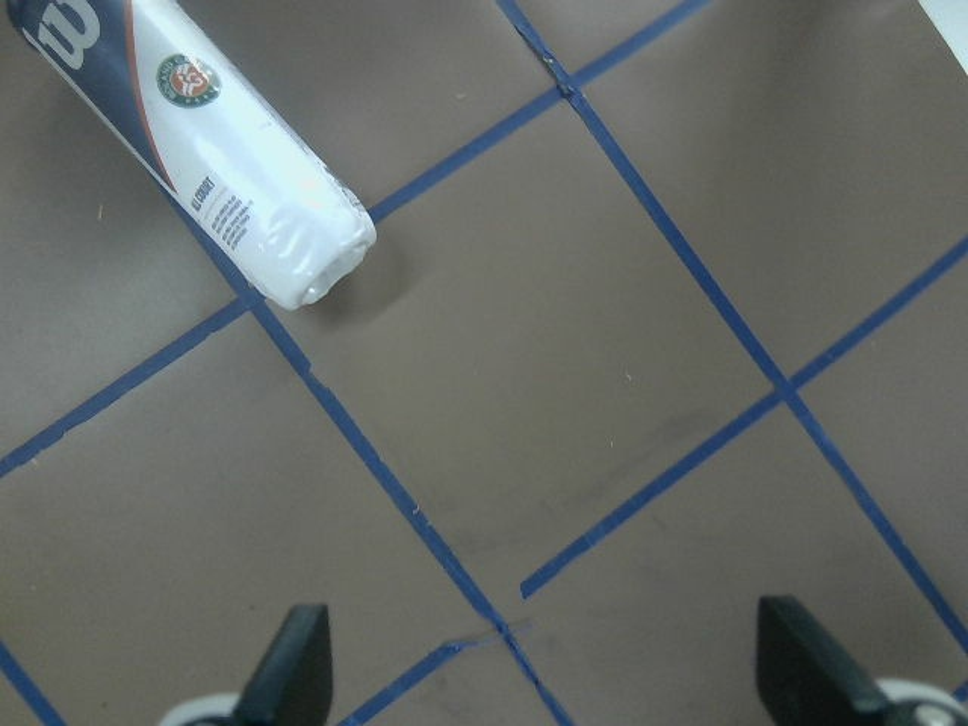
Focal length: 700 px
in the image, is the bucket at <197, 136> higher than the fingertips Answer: Yes
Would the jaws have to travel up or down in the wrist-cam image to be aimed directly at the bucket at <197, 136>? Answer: Up
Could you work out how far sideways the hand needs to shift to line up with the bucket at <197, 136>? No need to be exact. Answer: 6 inches to the left
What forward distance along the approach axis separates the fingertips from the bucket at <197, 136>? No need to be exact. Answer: 8 inches
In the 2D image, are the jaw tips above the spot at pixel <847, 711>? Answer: Yes
